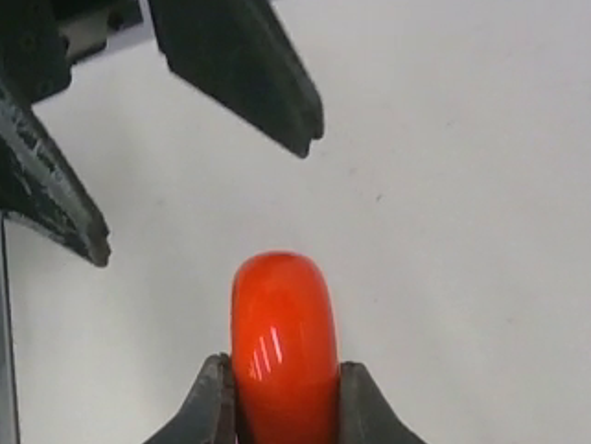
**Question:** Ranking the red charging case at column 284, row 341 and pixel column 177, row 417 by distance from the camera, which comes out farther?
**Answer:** The red charging case at column 284, row 341

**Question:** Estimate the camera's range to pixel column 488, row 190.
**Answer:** Approx. 19.8 inches

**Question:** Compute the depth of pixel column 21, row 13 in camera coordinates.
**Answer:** Approx. 8.1 inches

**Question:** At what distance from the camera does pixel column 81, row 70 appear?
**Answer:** Approx. 27.6 inches

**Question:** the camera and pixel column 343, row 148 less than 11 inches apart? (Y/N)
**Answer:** N

